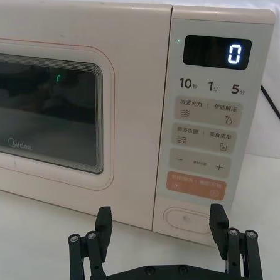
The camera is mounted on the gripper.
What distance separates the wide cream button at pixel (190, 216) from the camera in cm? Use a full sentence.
In this image, the depth of the wide cream button at pixel (190, 216) is roughly 27.1 cm.
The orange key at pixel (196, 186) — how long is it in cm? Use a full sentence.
The overall length of the orange key at pixel (196, 186) works out to 5.9 cm.
